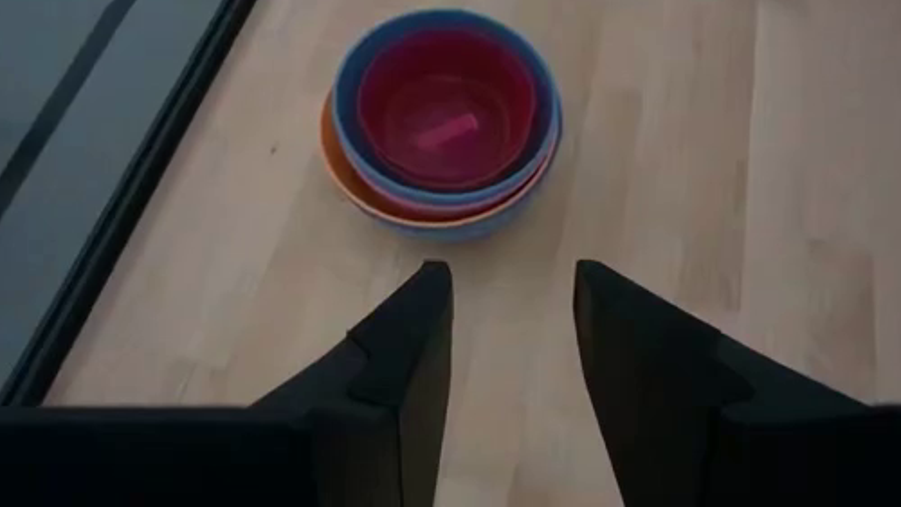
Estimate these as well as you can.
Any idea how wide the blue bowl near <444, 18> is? My estimate is 15.7 cm.
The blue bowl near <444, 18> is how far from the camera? The depth is 42.7 cm.
